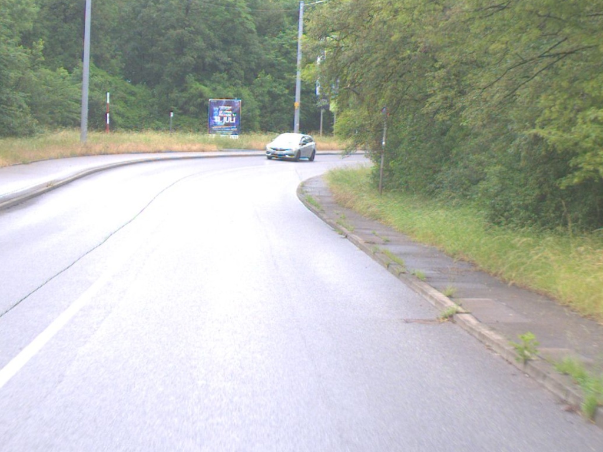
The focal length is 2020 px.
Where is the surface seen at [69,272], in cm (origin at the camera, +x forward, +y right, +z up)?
(2660, -306, -60)

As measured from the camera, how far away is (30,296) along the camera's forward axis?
72.3 ft

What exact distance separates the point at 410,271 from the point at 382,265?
6.19 ft

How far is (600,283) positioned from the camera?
21320mm

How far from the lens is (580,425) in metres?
12.8

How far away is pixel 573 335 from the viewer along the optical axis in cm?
1827

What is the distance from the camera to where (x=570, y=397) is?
46.5 feet

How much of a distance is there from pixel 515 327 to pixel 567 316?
5.29 feet

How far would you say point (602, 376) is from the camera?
1414cm

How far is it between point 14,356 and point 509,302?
7906 millimetres

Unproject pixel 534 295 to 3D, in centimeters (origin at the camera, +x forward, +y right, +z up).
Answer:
(2352, 270, -80)

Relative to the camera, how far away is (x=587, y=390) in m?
13.8

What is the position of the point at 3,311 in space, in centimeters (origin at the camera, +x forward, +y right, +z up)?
(2019, -299, -85)

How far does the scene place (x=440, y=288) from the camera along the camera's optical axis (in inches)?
966

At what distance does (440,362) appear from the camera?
16675mm
